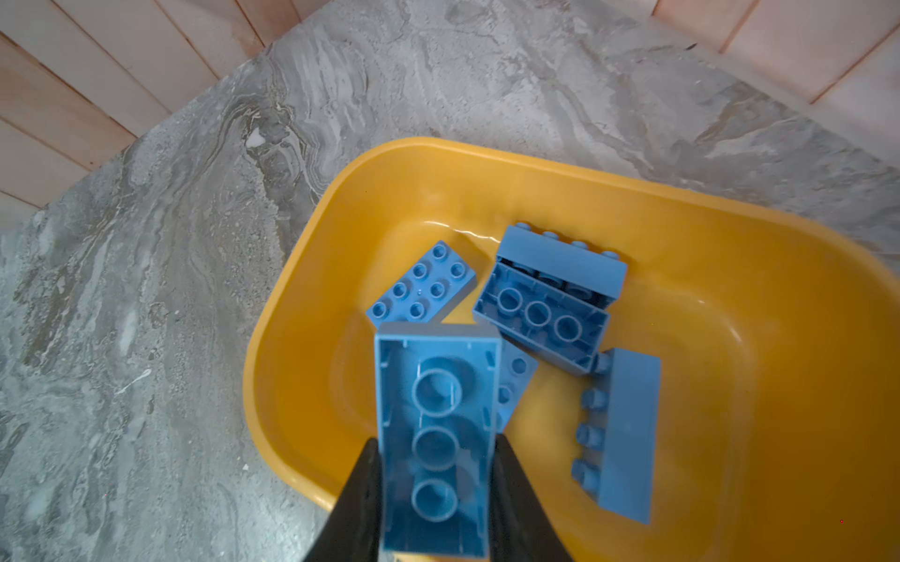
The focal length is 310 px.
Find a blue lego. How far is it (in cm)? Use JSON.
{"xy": [436, 361], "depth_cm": 8.1}
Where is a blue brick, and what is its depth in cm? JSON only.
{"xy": [539, 314], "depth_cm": 17.1}
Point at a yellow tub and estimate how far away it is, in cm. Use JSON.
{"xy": [761, 303], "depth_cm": 14.8}
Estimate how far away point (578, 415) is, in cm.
16.6
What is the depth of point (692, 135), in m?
0.210
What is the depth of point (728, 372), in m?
0.159
